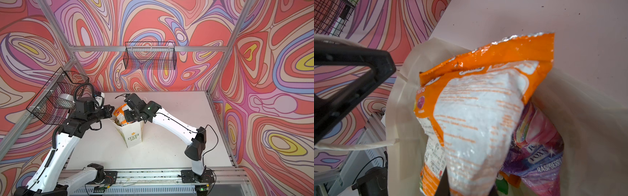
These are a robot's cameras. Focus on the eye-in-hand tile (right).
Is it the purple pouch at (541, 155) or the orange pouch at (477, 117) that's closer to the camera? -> the orange pouch
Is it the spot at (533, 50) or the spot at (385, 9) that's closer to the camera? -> the spot at (533, 50)
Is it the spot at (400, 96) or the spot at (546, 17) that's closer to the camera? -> the spot at (400, 96)
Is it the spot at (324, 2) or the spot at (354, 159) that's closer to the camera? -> the spot at (324, 2)
